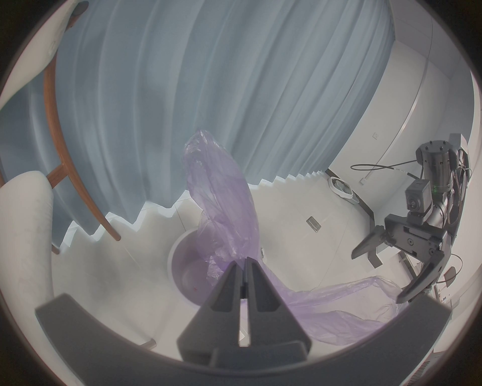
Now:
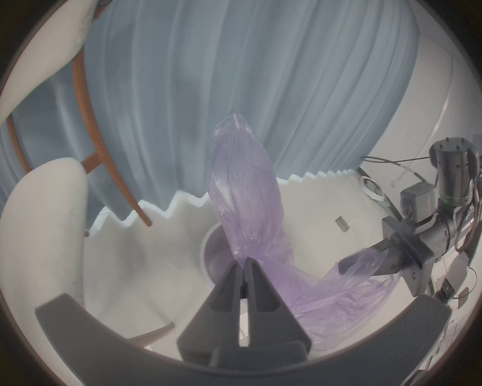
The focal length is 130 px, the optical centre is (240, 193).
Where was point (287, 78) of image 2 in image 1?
[253, 85]
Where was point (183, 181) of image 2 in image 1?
[150, 192]
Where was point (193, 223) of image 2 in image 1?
[163, 235]
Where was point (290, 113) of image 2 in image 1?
[256, 121]
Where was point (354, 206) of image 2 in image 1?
[324, 205]
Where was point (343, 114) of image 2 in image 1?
[310, 120]
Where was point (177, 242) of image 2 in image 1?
[148, 256]
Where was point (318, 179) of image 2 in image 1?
[288, 182]
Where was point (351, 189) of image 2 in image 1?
[320, 190]
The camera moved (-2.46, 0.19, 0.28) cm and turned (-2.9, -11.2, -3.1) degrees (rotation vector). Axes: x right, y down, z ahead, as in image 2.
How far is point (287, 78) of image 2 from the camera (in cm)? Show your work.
In image 1: (253, 85)
Lens distortion: too large to triangulate
Estimated depth ≈ 39.7 cm
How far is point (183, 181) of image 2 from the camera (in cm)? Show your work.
In image 1: (150, 192)
Lens distortion: too large to triangulate
Estimated depth ≈ 54.8 cm
